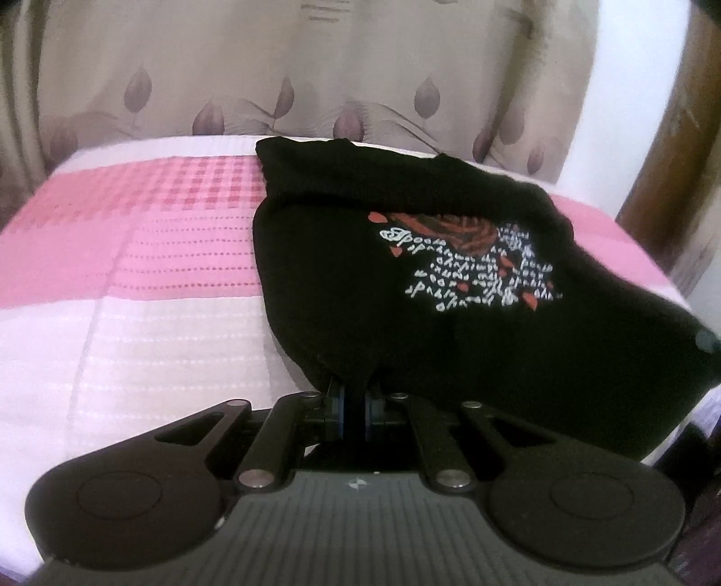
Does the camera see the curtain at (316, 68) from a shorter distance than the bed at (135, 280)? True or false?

false

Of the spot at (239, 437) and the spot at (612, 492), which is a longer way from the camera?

the spot at (239, 437)

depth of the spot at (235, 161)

417 mm

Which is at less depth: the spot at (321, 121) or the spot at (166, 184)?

the spot at (166, 184)

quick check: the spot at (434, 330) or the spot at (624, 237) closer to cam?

the spot at (434, 330)

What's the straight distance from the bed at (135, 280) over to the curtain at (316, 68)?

424 mm

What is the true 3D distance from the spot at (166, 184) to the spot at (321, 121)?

289 mm

